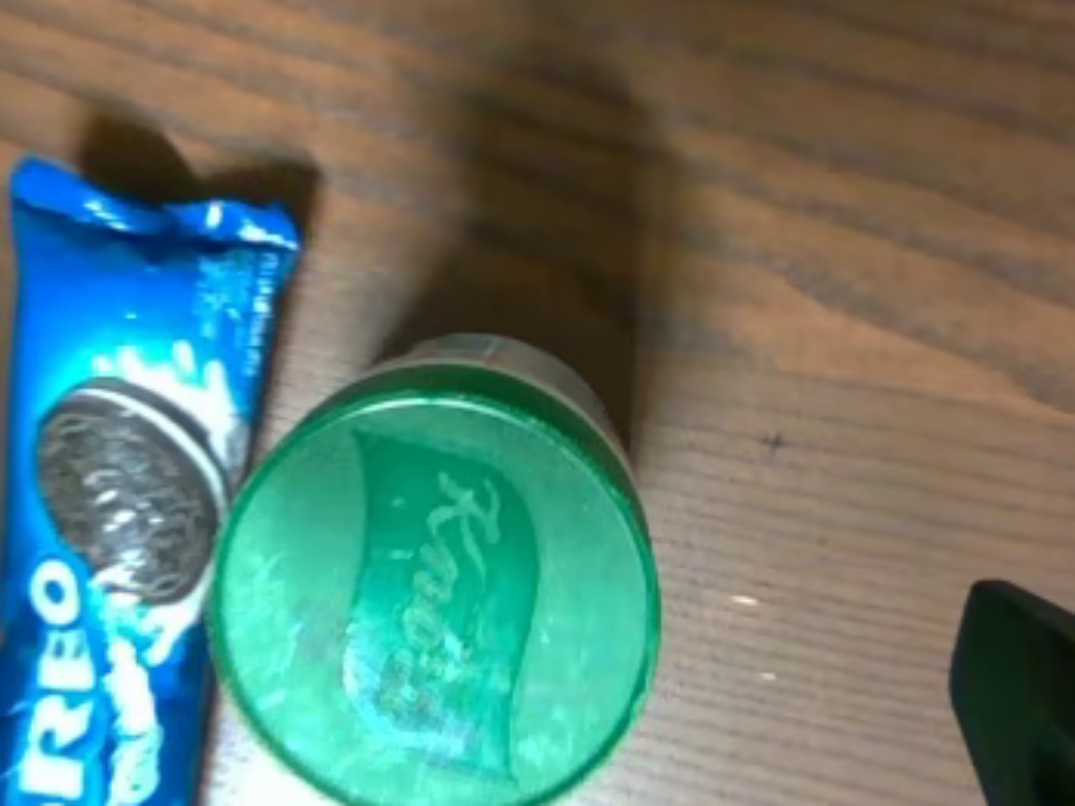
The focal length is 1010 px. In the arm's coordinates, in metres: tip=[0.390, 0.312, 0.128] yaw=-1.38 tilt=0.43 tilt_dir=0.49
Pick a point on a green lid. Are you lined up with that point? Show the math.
Green lid: pixel (437, 582)
Where the gripper would land: (468, 574)
Error right in the image ≈ -0.004 m
Error up in the image ≈ -0.001 m
Image right, in the arm's axes = (cos(yaw), sin(yaw)) = (cos(-1.38), sin(-1.38)) = (0.190, -0.982)
Image up, in the arm's axes = (-sin(yaw), cos(yaw)) = (0.982, 0.190)
Move = error right × image right + error up × image up = -0.004 × (0.190, -0.982) + (-0.001) × (0.982, 0.190) = (-0.002, 0.004) m
Target = tip + move = (0.390, 0.312) + (-0.002, 0.004) = (0.388, 0.316) m
Length of the move = √((-0.002)² + 0.004²) = 0.004 m
Lined up (within 0.02 m)? 0.004 < 0.02, so yes
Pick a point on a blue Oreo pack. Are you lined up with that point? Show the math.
Blue Oreo pack: pixel (155, 282)
Where the gripper would land: (468, 574)
Error right in the image ≈ -0.070 m
Error up in the image ≈ 0.043 m
Image right, in the arm's axes = (cos(yaw), sin(yaw)) = (cos(-1.38), sin(-1.38)) = (0.190, -0.982)
Image up, in the arm's axes = (-sin(yaw), cos(yaw)) = (0.982, 0.190)
Move = error right × image right + error up × image up = -0.070 × (0.190, -0.982) + 0.043 × (0.982, 0.190) = (0.029, 0.077) m
Target = tip + move = (0.390, 0.312) + (0.029, 0.077) = (0.419, 0.389) m
Length of the move = √(0.029² + 0.077²) = 0.082 m
Lined up (within 0.02 m)? 0.082 ≥ 0.02, so no
